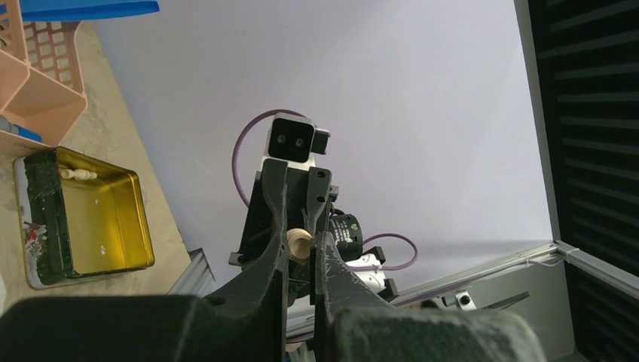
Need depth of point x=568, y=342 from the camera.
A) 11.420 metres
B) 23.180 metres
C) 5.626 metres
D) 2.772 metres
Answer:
D) 2.772 metres
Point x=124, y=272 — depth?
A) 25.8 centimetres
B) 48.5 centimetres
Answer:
B) 48.5 centimetres
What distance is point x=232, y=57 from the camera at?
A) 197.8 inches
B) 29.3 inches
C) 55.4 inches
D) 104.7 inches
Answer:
B) 29.3 inches
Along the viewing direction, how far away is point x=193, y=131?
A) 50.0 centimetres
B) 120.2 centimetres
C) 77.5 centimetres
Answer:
C) 77.5 centimetres
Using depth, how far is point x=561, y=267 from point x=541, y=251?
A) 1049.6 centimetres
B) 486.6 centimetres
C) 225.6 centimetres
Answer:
C) 225.6 centimetres
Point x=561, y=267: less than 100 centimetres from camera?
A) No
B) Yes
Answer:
A) No
